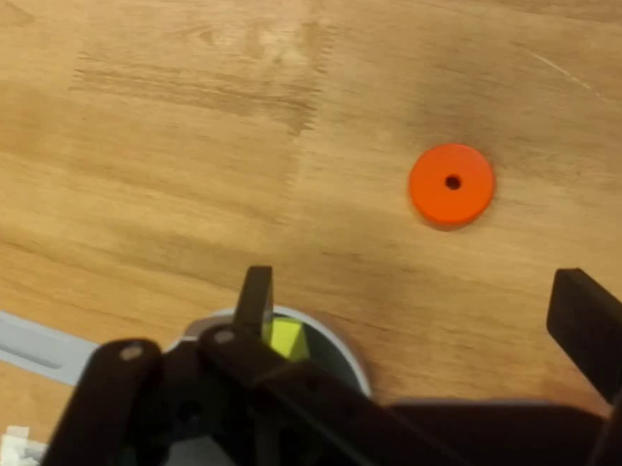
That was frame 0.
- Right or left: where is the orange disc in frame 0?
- Right.
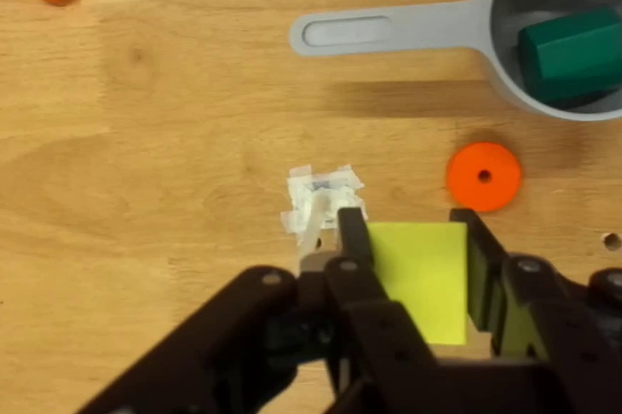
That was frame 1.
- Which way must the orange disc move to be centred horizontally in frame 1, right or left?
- Left.
